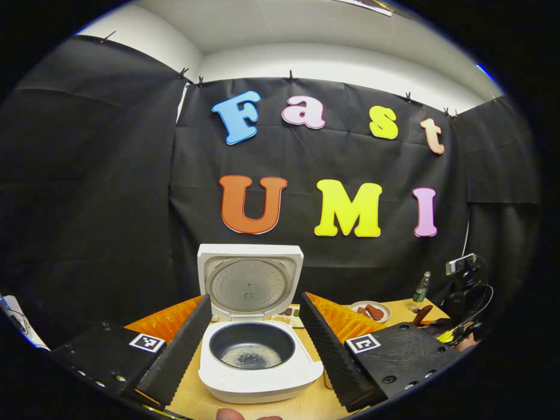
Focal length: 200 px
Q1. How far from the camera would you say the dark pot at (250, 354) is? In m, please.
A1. 0.362 m

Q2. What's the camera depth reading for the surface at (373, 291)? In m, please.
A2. 0.828 m

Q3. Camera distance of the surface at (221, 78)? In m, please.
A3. 0.845 m

